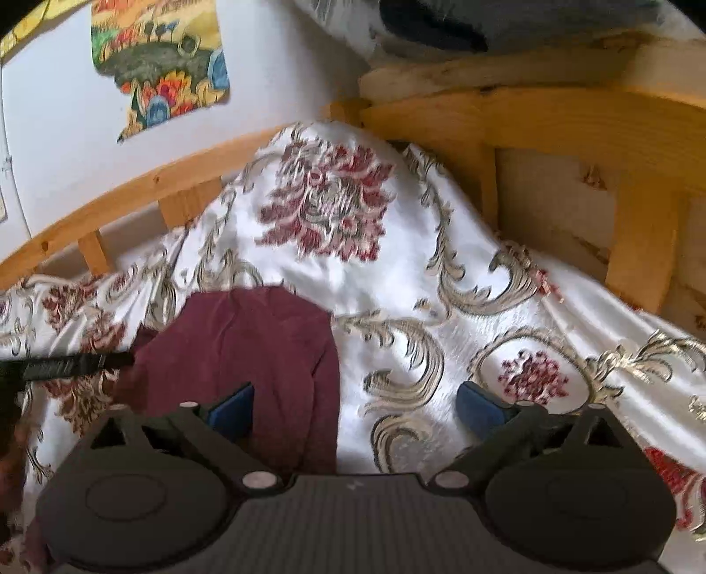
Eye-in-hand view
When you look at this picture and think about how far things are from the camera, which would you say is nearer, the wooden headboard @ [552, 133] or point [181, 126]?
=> the wooden headboard @ [552, 133]
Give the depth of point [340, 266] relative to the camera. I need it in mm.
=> ~307 millimetres
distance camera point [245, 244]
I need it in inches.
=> ~12.9 inches
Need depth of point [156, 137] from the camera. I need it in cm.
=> ~47.1 centimetres
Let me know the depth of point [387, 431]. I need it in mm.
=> ~153 millimetres
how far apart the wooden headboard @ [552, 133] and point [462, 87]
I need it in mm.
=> ~126 millimetres
